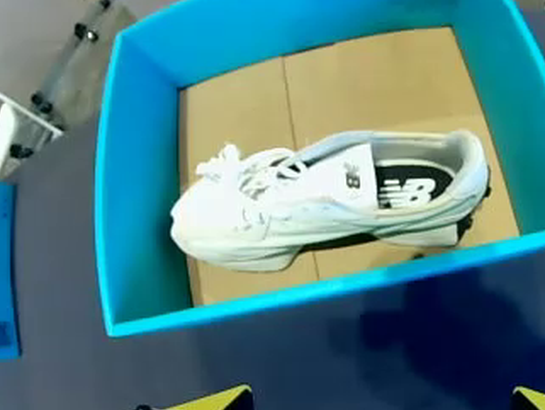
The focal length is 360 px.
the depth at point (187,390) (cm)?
36.6 centimeters
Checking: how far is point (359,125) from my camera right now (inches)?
14.6 inches
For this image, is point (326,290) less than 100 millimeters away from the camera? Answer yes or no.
no
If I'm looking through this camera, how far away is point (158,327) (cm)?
23.8 centimeters
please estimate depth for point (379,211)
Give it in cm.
24.4 centimeters
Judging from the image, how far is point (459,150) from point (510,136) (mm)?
102 millimeters
